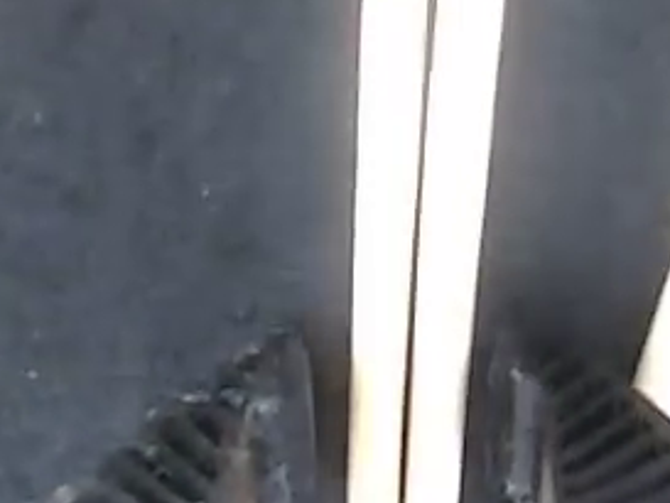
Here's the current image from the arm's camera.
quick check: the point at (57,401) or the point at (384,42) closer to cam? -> the point at (384,42)
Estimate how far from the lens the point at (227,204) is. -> approximately 111 mm
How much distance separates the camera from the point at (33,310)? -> approximately 118 mm
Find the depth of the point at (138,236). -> approximately 114 mm
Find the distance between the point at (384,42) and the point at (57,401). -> approximately 53 mm
